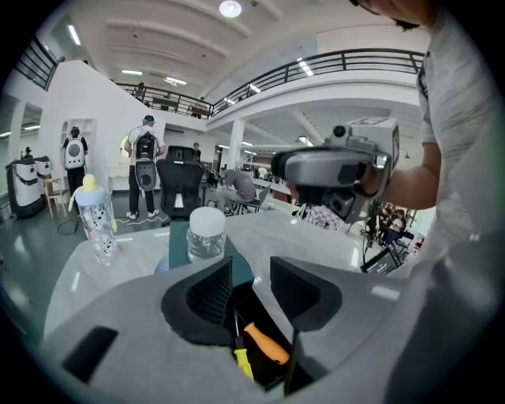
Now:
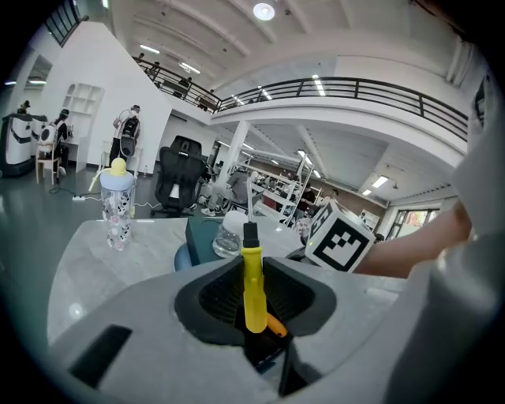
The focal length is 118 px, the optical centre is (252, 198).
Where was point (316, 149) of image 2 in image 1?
[318, 132]
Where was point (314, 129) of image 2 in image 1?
[310, 111]
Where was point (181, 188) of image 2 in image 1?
[184, 197]
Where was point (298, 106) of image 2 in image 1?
[288, 91]
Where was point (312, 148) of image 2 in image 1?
[313, 132]
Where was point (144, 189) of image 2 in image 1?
[157, 205]
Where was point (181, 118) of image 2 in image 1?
[177, 131]
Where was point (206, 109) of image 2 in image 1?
[200, 116]
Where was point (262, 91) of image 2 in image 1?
[249, 86]
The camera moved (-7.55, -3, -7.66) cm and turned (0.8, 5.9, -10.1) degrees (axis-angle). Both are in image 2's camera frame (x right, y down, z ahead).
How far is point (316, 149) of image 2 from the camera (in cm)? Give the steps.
Match in image 1: (318, 132)
Lens distortion: too large to triangulate
Depth by eye ≈ 368.8 cm
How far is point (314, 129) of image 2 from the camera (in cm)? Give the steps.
Match in image 1: (310, 111)
Lens distortion: too large to triangulate
Depth by eye ≈ 268.6 cm
